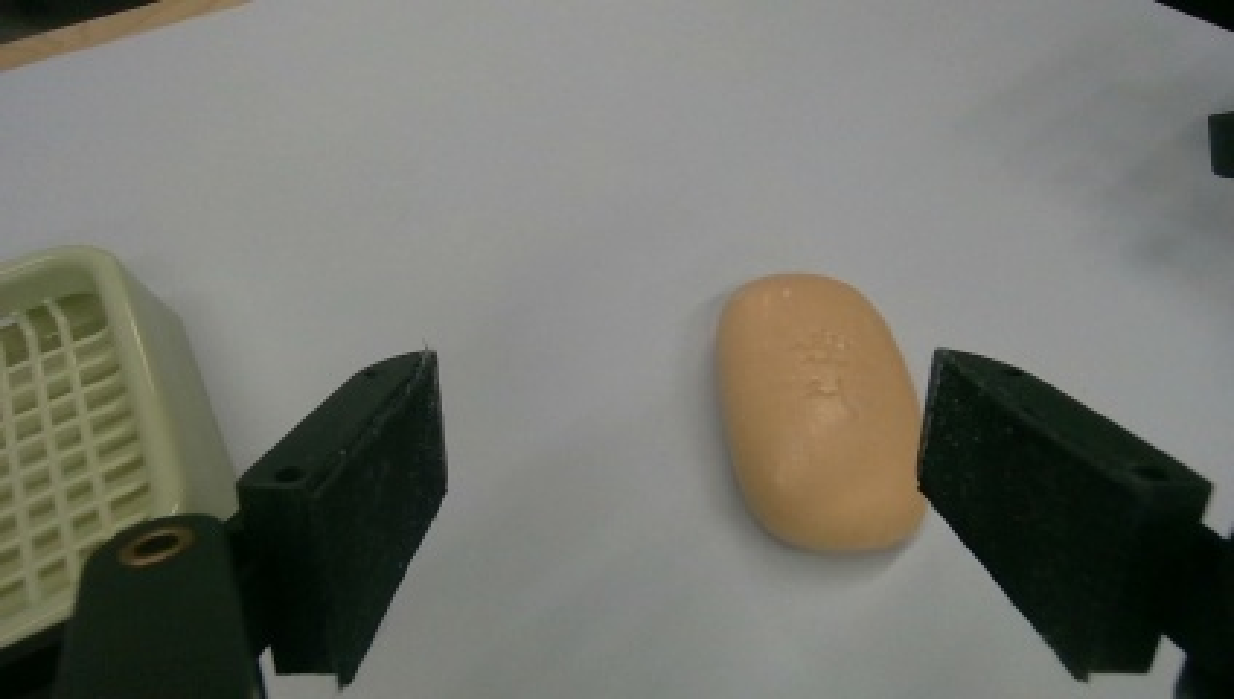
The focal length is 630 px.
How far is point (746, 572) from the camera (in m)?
0.173
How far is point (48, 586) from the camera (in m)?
0.154
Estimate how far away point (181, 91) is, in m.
0.290
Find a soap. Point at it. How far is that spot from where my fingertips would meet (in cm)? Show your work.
Where the fingertips would meet: at (671, 391), depth ≈ 11.4 cm
Soap: at (822, 406), depth ≈ 17.4 cm
Ahead = object depth - fingertip depth = 17.4 - 11.4 = 6.0 cm
Right of the fingertips ≈ 4.7 cm
Down from the fingertips ≈ 0.8 cm
Total distance = √(ahead² + right² + down²) = √(6.0² + 4.7² + 0.8²) = 7.7 cm
